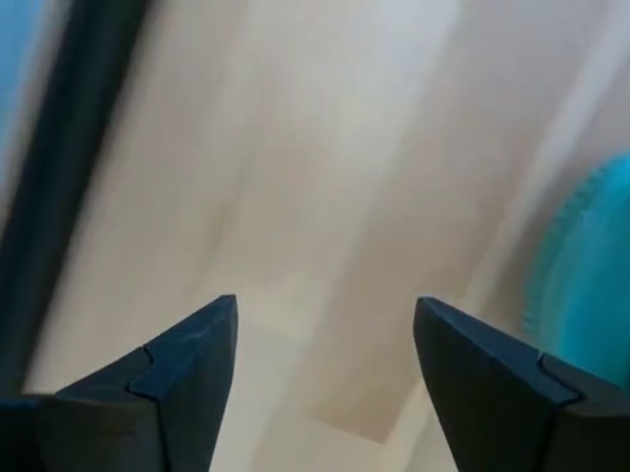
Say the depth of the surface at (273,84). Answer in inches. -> 6 in.
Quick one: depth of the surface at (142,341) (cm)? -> 17 cm.
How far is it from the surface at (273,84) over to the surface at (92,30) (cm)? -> 6 cm.
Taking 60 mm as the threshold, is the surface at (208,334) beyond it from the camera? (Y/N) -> Y.
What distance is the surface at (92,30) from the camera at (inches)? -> 6 in.
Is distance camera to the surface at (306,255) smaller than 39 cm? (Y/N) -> Y.
